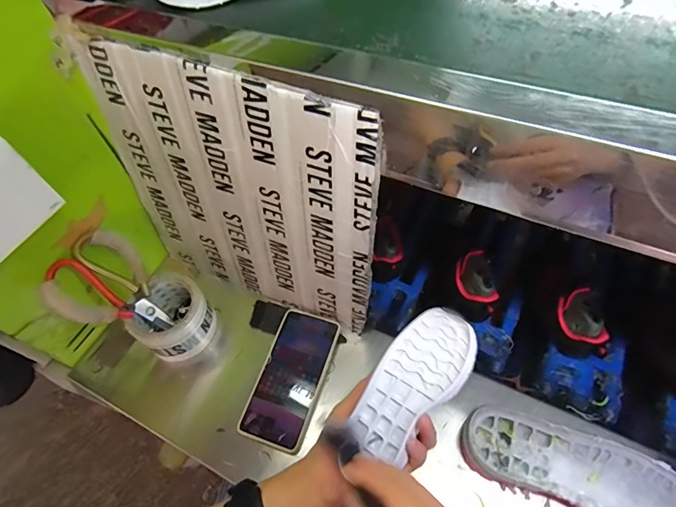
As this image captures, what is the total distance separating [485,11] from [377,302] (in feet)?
1.288

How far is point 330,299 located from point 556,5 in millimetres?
381

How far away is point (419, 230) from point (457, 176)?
17.8cm

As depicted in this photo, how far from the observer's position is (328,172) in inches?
14.62

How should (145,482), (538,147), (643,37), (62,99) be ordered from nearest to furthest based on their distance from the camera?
(643,37), (62,99), (538,147), (145,482)

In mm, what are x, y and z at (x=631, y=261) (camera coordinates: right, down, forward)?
(439, 11, 613)

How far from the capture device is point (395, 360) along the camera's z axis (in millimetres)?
397

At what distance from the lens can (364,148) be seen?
0.337 m

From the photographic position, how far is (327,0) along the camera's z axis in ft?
1.449

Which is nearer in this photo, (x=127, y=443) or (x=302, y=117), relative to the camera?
(x=302, y=117)

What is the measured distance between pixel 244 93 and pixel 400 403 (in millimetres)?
311

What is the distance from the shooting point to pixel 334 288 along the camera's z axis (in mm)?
506

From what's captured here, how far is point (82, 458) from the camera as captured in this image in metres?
1.193

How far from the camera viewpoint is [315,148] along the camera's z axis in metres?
0.360

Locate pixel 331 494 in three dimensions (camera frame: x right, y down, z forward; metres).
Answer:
(-0.006, 0.220, 0.375)

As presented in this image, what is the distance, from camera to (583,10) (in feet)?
1.156

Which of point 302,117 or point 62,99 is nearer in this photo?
point 302,117

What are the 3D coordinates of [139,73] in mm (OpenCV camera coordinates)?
(-192, -174, 396)

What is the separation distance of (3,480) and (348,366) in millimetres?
1275

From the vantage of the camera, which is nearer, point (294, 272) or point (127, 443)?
point (294, 272)

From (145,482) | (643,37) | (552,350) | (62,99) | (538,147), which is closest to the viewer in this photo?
(643,37)

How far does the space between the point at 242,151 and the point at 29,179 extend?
0.644 feet

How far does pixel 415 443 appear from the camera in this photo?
36.5 centimetres
